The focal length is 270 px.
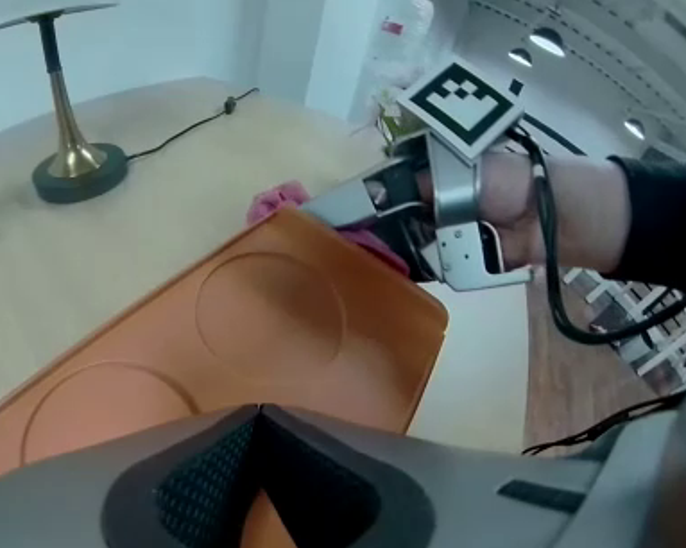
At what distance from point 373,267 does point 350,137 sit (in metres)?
0.500

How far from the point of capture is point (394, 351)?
148 mm

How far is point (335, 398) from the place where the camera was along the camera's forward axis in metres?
0.121

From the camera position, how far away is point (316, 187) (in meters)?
0.382

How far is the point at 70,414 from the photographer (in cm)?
6.4

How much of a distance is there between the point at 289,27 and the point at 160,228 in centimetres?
104.3

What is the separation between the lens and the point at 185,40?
1.878 ft

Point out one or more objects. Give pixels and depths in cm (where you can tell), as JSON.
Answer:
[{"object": "lamp", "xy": [47, 18]}, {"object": "tray", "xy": [269, 344], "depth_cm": 12.5}]

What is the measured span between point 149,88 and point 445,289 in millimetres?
853

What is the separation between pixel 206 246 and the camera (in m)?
0.242

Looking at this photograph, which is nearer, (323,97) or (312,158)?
(312,158)

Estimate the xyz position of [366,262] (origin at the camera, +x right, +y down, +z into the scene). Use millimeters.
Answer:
(15, -7, 176)

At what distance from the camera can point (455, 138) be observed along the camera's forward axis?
0.160m

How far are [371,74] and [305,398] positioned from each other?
1.768m

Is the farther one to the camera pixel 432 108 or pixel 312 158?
pixel 312 158

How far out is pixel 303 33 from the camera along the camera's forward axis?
805 millimetres

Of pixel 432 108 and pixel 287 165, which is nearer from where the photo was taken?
pixel 432 108

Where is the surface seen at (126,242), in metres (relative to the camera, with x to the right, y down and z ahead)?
(-0.208, -0.033, 0.206)
